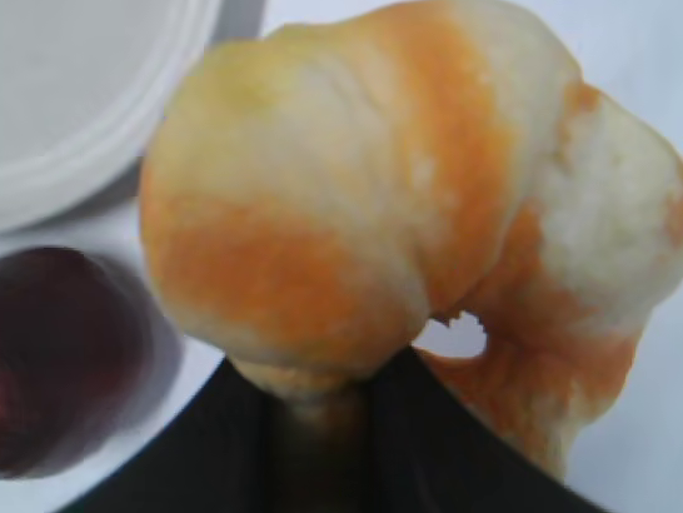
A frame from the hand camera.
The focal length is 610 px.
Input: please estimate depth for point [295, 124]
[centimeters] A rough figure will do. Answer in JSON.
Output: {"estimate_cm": 8}
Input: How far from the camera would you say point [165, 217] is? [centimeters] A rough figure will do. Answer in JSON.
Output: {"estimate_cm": 8}
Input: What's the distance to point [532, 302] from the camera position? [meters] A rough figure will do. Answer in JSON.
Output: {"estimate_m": 0.10}
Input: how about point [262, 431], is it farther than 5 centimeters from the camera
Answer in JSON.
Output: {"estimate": true}
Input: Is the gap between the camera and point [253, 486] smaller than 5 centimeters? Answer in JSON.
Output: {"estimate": false}
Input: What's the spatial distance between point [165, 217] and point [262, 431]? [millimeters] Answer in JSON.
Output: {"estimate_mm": 33}
